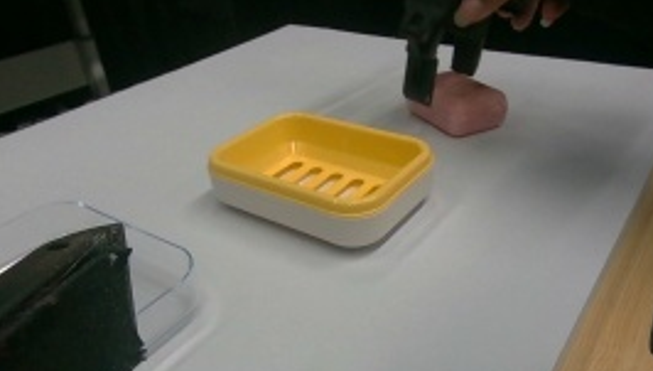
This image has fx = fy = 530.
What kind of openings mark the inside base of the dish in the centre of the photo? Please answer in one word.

Slots

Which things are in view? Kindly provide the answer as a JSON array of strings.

["soap dish", "bar of soap", "clear plastic container", "black gripper", "hand", "table"]

I want to know how far the surface at [521, 192] is from the camera. (in m) Number only.

0.349

What's the depth to the yellow soap dish at [320, 175] (m)? Number only.

0.372

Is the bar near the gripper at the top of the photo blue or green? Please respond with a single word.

Pink

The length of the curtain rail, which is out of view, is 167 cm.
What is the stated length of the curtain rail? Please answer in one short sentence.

The curtain rail is 167 cm long.

